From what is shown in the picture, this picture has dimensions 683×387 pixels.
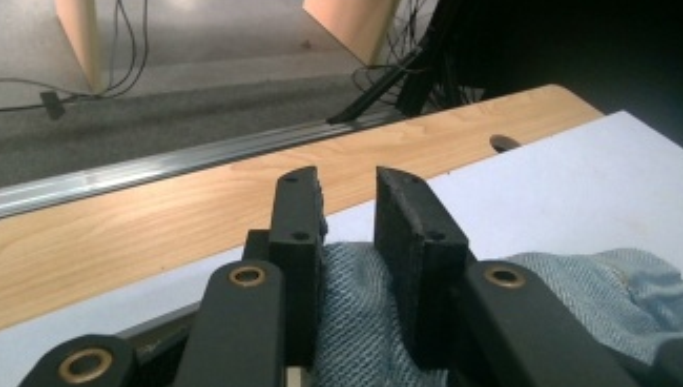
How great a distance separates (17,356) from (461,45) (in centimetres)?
163.4

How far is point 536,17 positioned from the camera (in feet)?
4.567

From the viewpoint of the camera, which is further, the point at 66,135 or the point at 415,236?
the point at 66,135

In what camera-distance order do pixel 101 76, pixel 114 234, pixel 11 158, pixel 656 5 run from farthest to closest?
pixel 101 76, pixel 11 158, pixel 656 5, pixel 114 234

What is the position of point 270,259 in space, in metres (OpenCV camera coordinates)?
(-0.013, 0.012, 0.079)

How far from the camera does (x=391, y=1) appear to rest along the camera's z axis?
1891 mm

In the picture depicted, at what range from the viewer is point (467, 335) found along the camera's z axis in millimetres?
75

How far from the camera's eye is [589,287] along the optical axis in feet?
0.397

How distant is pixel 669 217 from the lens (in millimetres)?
525

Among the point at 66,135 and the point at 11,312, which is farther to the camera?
the point at 66,135

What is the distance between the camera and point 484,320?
6.6 centimetres

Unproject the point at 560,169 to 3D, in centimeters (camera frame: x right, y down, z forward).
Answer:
(24.4, -2.7, 53.6)

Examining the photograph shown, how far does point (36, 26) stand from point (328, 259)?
79.78 inches

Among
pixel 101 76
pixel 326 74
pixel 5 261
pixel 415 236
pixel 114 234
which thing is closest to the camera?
pixel 415 236

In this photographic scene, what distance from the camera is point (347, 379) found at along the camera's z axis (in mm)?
79

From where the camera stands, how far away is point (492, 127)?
0.606 m

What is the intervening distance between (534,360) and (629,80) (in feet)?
4.296

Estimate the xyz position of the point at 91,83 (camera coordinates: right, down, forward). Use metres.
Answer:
(-0.829, -0.366, 1.442)

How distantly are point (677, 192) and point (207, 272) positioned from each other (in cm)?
55.3

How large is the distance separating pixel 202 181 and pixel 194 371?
36.1 centimetres

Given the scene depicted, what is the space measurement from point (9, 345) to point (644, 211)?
1.933 feet

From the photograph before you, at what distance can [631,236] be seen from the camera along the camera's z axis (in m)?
0.483

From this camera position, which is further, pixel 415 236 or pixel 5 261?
pixel 5 261
